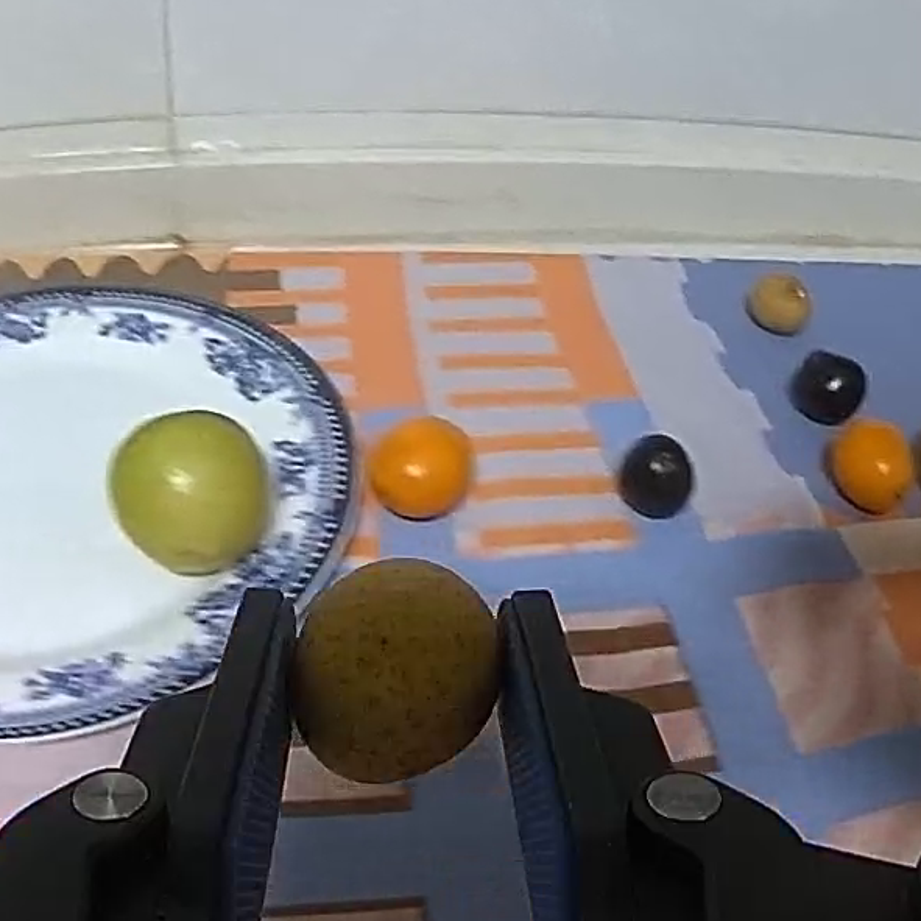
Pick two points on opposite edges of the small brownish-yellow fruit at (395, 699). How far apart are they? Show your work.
Real size ≈ 2.7 cm
Edges: (395, 558), (395, 783)
Size in the image = 783 - 558 = 225 px
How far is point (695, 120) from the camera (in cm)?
46.1
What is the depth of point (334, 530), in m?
0.29
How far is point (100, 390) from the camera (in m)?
0.36
